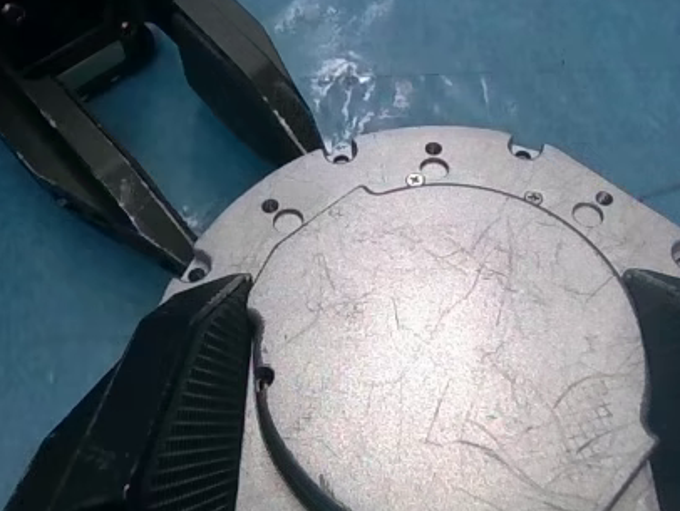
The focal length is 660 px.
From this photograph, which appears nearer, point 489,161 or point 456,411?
point 456,411

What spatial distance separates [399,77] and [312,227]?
0.253 feet

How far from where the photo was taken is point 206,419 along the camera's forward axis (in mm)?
80

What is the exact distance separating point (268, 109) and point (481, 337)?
67 millimetres

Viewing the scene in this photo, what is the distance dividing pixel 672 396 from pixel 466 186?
0.143ft

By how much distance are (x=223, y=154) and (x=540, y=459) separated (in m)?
0.105

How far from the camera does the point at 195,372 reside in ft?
0.254

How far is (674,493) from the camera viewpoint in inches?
3.30

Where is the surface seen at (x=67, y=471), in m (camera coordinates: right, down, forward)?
(-0.025, 0.020, 0.063)

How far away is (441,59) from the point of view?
0.566 feet

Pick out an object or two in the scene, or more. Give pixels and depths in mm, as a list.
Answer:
- lid (446, 340): 93 mm

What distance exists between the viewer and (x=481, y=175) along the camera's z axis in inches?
4.42

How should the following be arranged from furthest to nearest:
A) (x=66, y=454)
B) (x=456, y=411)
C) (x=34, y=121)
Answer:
(x=34, y=121) > (x=456, y=411) > (x=66, y=454)

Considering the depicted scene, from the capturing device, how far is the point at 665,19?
177 mm

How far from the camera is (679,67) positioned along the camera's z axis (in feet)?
0.555

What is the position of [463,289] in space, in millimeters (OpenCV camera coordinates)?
(18, 5, 97)

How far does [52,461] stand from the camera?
0.214 feet

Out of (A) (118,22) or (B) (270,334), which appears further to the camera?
(A) (118,22)
